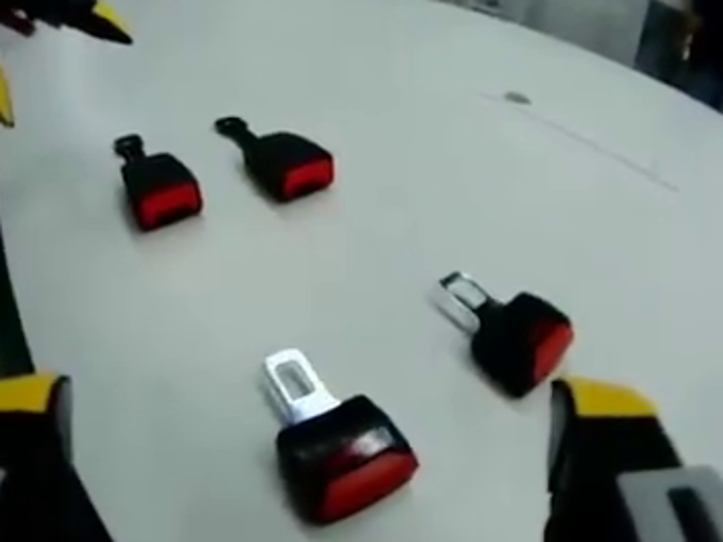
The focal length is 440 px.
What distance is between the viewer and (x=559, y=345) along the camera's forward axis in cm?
21.9

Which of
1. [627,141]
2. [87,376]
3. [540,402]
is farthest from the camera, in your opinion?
[627,141]

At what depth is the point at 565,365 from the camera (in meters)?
0.24

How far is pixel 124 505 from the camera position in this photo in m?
0.15

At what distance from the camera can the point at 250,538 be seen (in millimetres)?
155

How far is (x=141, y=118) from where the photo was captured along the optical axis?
1.309 ft

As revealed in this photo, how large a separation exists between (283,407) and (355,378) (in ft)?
0.13

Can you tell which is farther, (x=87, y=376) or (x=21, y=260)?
(x=21, y=260)

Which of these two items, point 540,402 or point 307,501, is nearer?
point 307,501

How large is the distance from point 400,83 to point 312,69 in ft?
0.40

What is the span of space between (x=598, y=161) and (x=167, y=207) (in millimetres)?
443

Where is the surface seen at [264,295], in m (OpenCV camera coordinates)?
(-0.057, 0.015, 0.254)

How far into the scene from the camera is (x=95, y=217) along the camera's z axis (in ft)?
0.92

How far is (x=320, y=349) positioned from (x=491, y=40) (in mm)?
821

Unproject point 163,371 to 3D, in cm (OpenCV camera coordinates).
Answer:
(-9.9, 5.6, 20.6)

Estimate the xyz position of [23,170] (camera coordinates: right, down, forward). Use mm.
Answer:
(-314, -83, 310)

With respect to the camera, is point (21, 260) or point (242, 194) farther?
point (242, 194)

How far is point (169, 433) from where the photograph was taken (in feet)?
0.60

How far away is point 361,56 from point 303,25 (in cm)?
21.1

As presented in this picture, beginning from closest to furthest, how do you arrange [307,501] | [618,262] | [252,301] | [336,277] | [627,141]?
[307,501] < [252,301] < [336,277] < [618,262] < [627,141]

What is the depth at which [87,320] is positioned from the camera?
21.7cm

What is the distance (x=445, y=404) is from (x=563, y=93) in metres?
0.58

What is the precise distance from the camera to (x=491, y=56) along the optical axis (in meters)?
0.69
